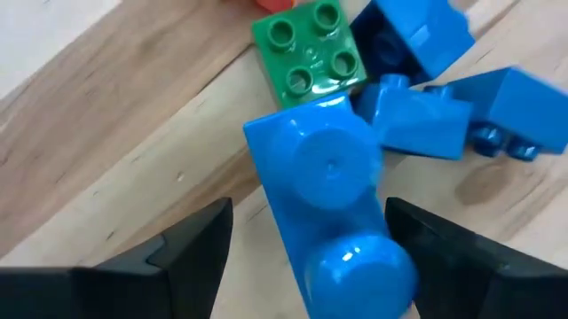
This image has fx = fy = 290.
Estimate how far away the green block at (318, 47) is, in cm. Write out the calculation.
Physical size ~ 2.9 cm
Edge pixels: (265, 67), (351, 36)
Size in pixels = sqrt((351 - 265)**2 + (67 - 36)**2) = 91 px
Distance = focal length * physical size / size in pixels = 290 * 2.9 / 91 = 9.2 cm
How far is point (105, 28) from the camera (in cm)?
10.5
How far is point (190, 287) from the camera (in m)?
0.069
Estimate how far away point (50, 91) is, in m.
0.105
